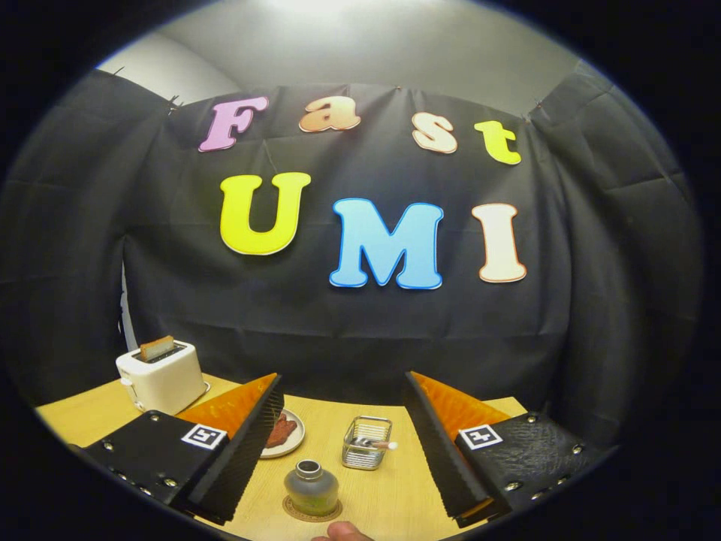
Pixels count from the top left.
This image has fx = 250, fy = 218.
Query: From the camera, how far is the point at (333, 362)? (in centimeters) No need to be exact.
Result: I'd say 63 centimeters.
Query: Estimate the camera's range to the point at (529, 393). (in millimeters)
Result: 565 millimeters.
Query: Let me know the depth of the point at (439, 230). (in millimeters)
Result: Looks like 667 millimeters.
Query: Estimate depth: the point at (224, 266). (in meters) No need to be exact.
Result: Maybe 0.65 meters.
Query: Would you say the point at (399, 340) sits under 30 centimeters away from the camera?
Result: nope
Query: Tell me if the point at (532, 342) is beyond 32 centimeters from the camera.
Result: yep
